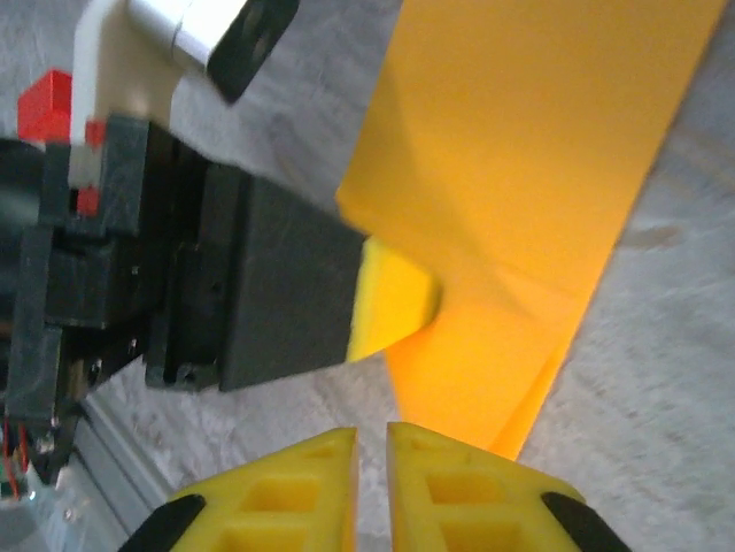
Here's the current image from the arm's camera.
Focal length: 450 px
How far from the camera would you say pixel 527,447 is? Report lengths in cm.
13.3 cm

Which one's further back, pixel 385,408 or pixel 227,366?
Pixel 385,408

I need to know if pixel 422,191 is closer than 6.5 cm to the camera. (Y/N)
N

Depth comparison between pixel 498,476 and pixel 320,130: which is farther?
Pixel 320,130

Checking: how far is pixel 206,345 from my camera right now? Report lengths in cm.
12.5 cm

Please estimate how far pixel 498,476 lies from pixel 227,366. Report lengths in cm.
7.6 cm

